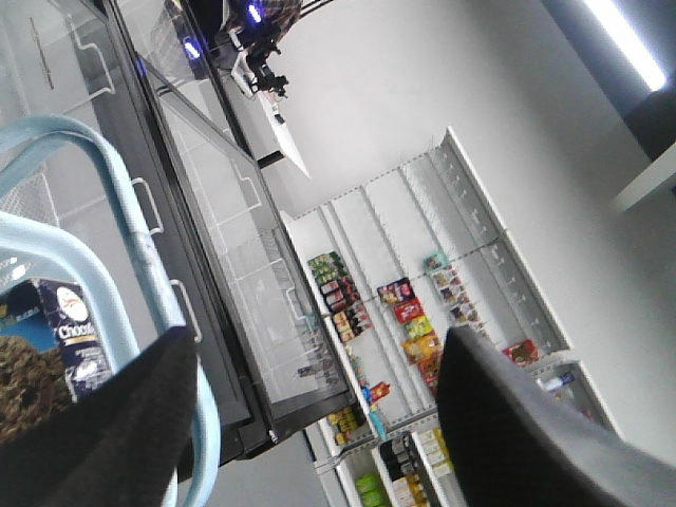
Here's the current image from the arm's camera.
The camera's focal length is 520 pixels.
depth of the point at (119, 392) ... 9 centimeters
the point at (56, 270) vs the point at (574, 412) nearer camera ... the point at (574, 412)
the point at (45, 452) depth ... 7 centimeters
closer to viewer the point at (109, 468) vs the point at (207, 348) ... the point at (109, 468)
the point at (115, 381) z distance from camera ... 9 centimeters
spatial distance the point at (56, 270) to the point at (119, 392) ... 29 centimeters
